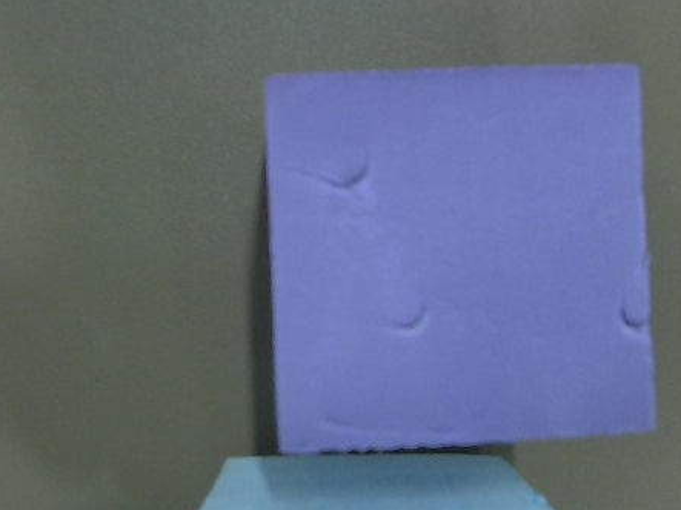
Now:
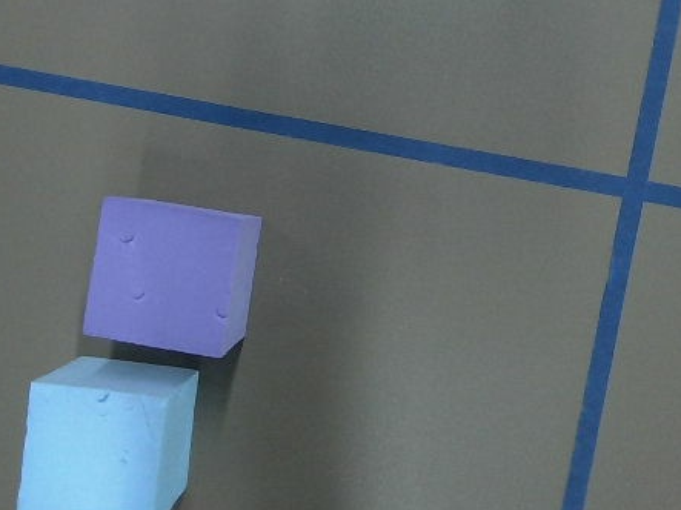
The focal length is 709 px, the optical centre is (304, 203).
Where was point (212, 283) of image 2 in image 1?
[598, 245]
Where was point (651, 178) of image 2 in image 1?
out of view
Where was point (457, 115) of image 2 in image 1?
out of view
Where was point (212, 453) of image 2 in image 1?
out of view
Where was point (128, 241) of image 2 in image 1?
[354, 183]
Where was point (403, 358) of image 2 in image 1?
out of view
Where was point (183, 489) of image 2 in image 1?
out of view
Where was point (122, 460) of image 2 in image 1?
out of view
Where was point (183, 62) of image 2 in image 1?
out of view
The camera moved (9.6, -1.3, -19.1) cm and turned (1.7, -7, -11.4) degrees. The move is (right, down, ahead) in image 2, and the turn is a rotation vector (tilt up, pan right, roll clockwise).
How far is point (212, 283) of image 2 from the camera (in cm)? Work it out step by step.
Same point in image 1: (598, 245)
Lens distortion: small
With the camera's turn undone = (598, 245) rotated by (-1.7, 7, 11.4) degrees = (689, 339)
Parallax in x = 689 − 212 = 477 px
Pixels from centre = 689 − 304 = 385 px
Depth = (focal length × move right − pixels from centre × move ahead) ÷ parallax = (709 × 9.6 − 385 × (-19.1)) ÷ 477 = (6806.4 − (-7353.5)) ÷ 477 = 14159.9 ÷ 477 = 29.7 cm
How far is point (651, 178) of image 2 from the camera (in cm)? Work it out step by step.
Same point in image 1: out of view, so can't triangulate
Estimated depth ≈ 34.3 cm
